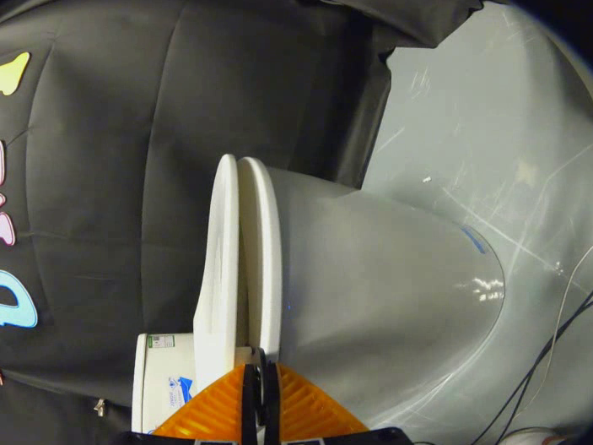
Find the real distance, not the image one, between pixel (182, 311) and pixel (153, 283).

6.1 in.

Quick one: depth of pixel (57, 170)?

20.2 in.

Camera distance of pixel (94, 255)?

25.1 in.

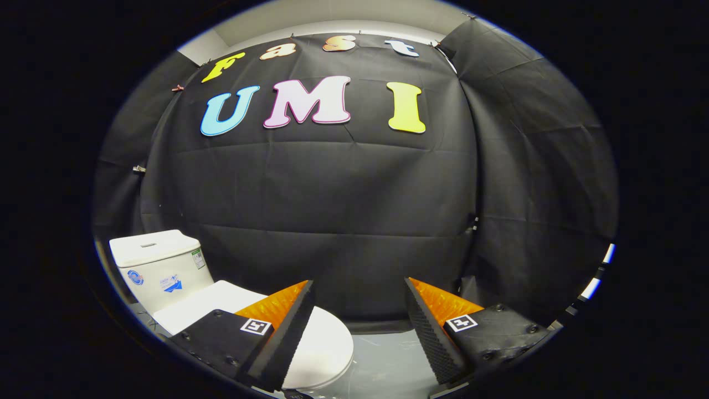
Find the real distance, not the image one, between pixel (262, 291) and pixel (442, 136).

43.6 in.

Quick one: depth of pixel (499, 209)?

22.3 in.

Camera distance of pixel (237, 251)?

24.1 in.

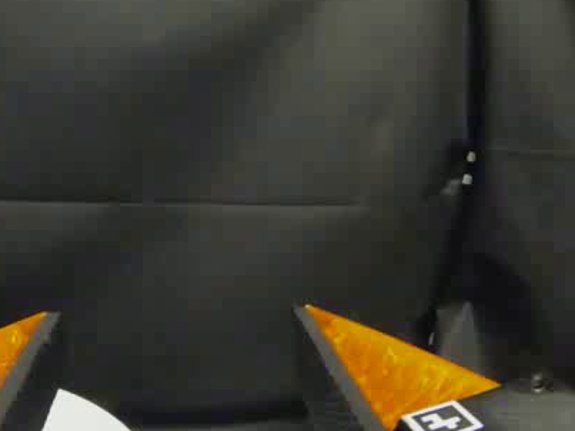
Find the real distance, not the image one, between pixel (403, 9) and pixel (229, 47).

12.4 in.

Quick one: depth of pixel (141, 290)?

26.7 in.

Camera distance of pixel (545, 76)?

24.7 in.

